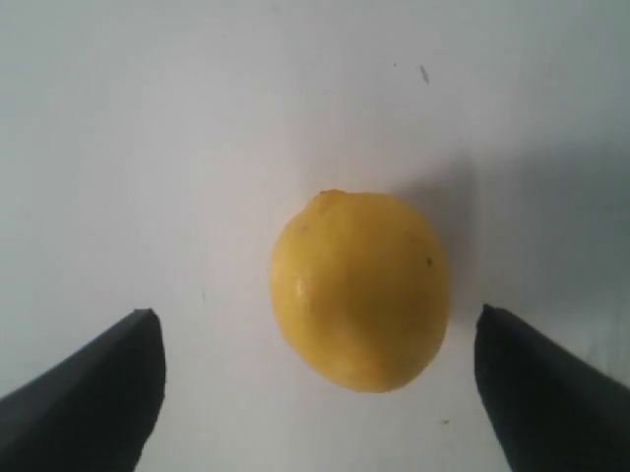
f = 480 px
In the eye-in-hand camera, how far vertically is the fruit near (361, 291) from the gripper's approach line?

up by 0.5 cm

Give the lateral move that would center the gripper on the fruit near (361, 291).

right by 1.2 cm

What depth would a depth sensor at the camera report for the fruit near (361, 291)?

~13.4 cm

